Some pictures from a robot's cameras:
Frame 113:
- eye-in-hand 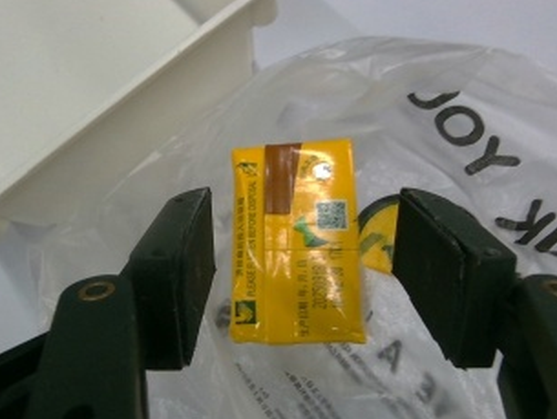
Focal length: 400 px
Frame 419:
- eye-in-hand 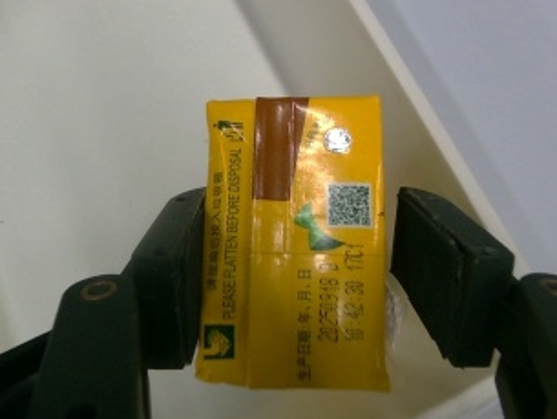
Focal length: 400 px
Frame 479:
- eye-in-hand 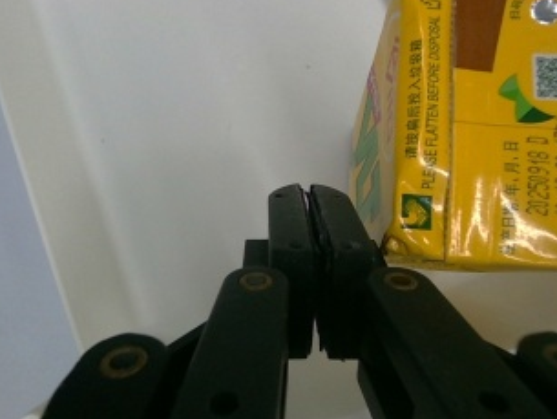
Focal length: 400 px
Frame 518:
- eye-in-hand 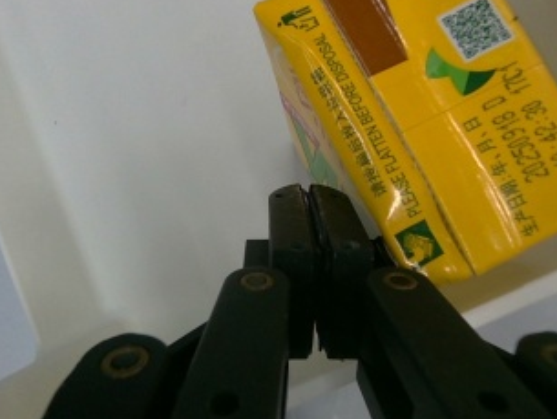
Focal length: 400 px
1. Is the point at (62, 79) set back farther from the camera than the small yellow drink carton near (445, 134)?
yes
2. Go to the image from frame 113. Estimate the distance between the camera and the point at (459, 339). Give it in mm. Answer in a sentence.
The camera is separated from the point at (459, 339) by 76 millimeters.
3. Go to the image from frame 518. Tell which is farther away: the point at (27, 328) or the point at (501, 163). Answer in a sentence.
Looking at the point at (27, 328) and the point at (501, 163), the one further back is the point at (27, 328).
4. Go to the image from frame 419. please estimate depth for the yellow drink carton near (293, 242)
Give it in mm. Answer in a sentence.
The z-distance from the camera to the yellow drink carton near (293, 242) is 92 millimeters.
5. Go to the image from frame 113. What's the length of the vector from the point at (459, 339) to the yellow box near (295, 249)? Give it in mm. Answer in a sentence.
The segment joining the point at (459, 339) and the yellow box near (295, 249) has a length of 55 millimeters.
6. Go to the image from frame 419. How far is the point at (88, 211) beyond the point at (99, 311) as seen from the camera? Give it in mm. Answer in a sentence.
From the camera, the point at (88, 211) is more distant than the point at (99, 311) by 137 millimeters.
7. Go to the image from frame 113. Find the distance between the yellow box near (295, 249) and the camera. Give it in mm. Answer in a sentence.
The scene depth at the yellow box near (295, 249) is 120 millimeters.
